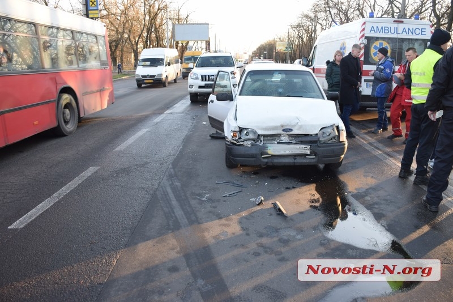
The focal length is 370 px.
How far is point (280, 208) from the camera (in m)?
4.480
